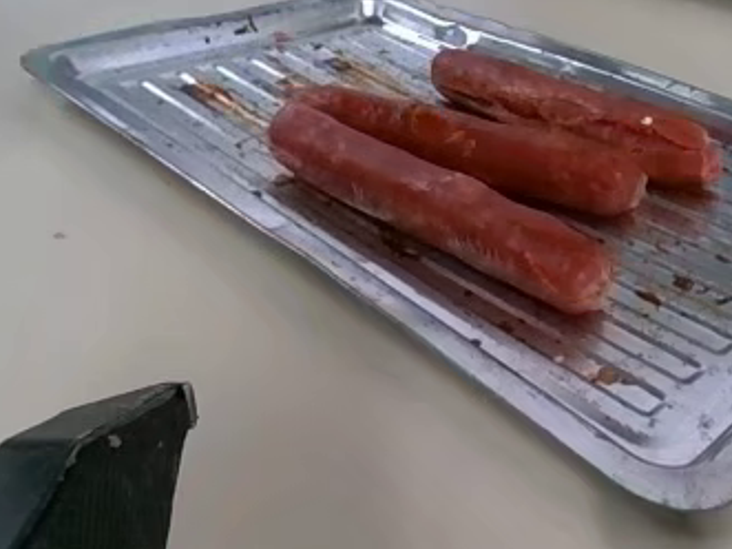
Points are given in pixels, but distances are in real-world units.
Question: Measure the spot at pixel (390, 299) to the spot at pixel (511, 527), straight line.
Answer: 0.054 meters.

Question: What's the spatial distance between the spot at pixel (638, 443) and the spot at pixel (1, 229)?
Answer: 0.150 meters.

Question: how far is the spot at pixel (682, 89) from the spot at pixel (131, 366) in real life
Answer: 0.177 meters.

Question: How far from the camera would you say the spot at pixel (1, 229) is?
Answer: 0.210 meters.

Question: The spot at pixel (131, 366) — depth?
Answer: 0.168 meters.

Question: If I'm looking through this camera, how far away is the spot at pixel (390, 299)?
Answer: 0.170 meters.

